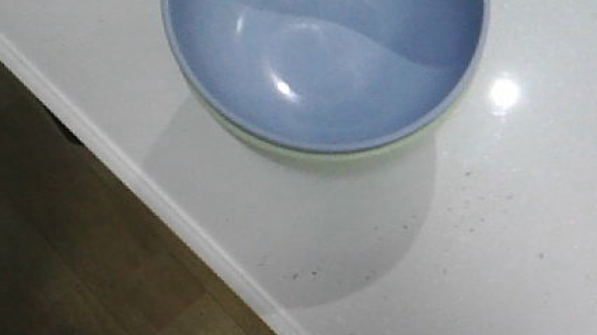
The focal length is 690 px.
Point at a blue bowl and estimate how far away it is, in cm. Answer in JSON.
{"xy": [324, 16], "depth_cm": 34.9}
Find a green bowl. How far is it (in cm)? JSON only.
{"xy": [365, 152], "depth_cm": 28.2}
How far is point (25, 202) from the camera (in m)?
1.10
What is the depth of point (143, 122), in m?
0.34
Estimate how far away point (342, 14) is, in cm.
34.9
